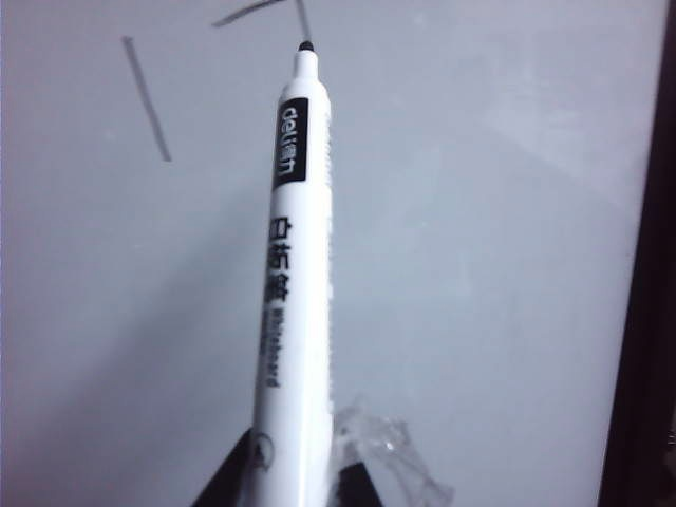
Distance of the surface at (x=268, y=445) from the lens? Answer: About 8.4 cm from the camera.
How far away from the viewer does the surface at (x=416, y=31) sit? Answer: The camera is 28.8 cm from the surface at (x=416, y=31).
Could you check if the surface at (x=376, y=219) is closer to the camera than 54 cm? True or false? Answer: true
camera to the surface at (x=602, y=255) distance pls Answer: Its depth is about 33.5 cm.
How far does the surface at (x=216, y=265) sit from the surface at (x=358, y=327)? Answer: Close to 11.7 cm.
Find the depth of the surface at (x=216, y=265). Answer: Somewhere near 35.4 cm.
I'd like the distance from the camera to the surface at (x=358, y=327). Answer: It's about 37.0 cm away.
